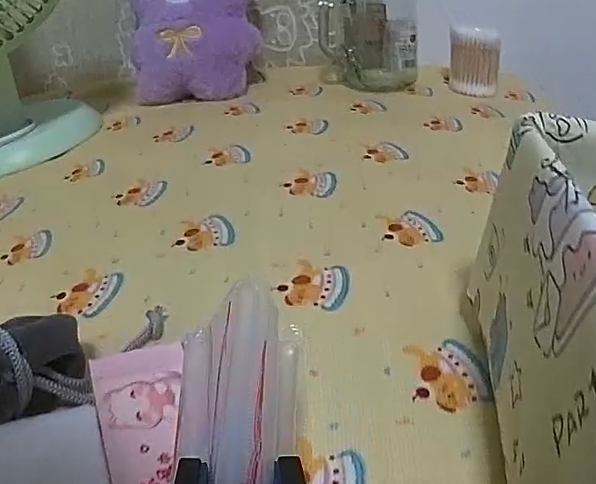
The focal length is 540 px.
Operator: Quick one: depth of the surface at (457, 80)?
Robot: 56.2 centimeters
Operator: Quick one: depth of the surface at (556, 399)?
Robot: 12.3 centimeters
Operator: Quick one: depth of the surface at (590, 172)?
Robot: 18.5 centimeters
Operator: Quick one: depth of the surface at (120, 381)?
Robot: 19.4 centimeters
